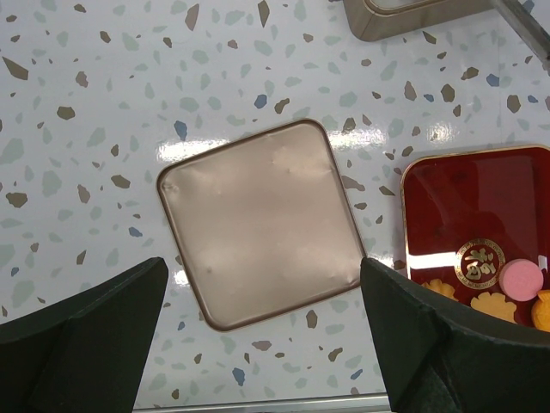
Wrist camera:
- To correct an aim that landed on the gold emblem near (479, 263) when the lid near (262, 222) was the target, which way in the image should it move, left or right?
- Left.
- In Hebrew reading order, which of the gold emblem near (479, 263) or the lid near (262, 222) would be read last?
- The lid.
